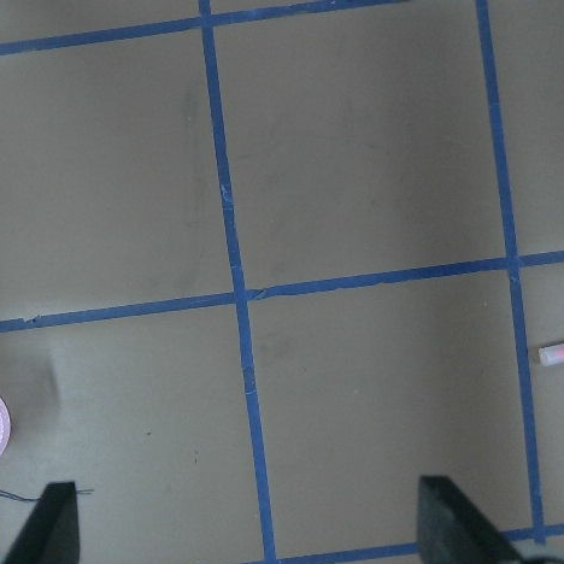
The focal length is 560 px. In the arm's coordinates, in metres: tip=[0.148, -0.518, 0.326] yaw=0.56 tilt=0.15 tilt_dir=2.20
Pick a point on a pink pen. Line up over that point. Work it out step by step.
Pink pen: at (559, 356)
Spot straight below the gripper: (222, 369)
Offset right in the image: about 0.292 m
Offset up in the image: about 0.005 m
Image right, in the arm's axes = (cos(yaw), sin(yaw)) = (cos(0.56), sin(0.56)) = (0.847, 0.531)
Image up, in the arm's axes = (-sin(yaw), cos(yaw)) = (-0.531, 0.847)
Move = offset right * image right + offset up * image up = 0.292 * (0.847, 0.531) + 0.005 * (-0.531, 0.847) = (0.245, 0.159) m
Goal = tip + move = (0.148, -0.518) + (0.245, 0.159) = (0.393, -0.359) m
Distance to move = sqrt(0.245^2 + 0.159^2) = 0.292 m
Lined up before moving (within 0.02 m)? 0.292 >= 0.02, so no
